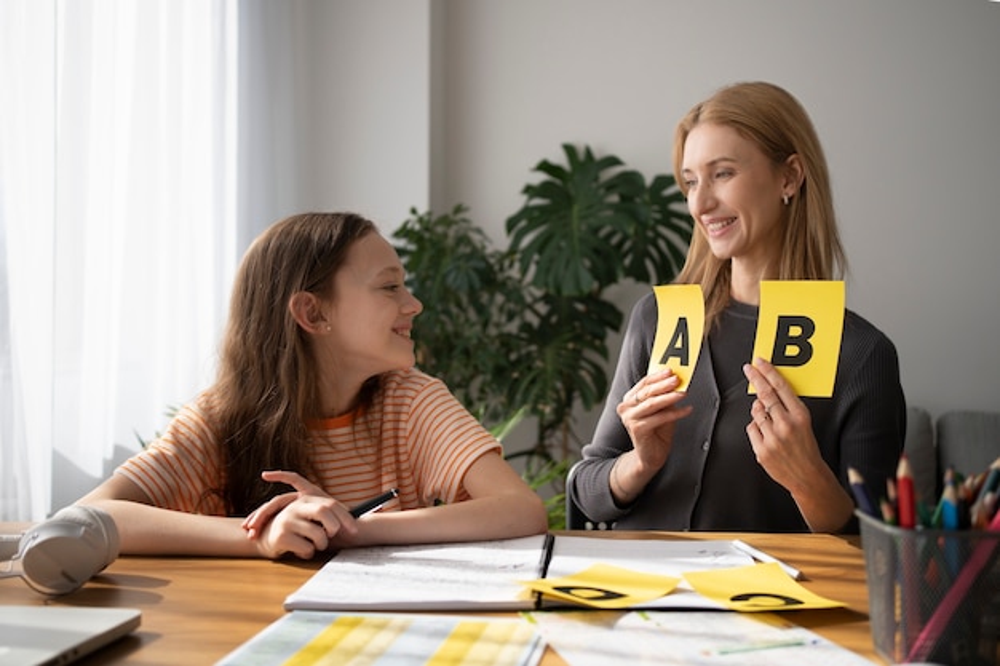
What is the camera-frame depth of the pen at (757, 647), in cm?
97.2
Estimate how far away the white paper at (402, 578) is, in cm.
120.5
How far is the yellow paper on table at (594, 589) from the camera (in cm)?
114.0
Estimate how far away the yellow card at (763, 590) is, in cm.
114.0
